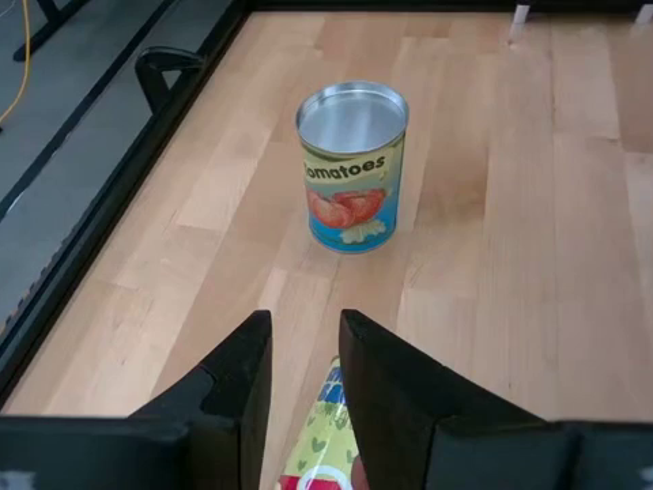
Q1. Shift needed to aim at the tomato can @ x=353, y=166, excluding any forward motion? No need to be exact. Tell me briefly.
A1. Roughly 4 cm to the right and 1 cm up.

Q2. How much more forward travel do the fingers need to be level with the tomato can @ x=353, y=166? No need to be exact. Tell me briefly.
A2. Approx. 16 cm.

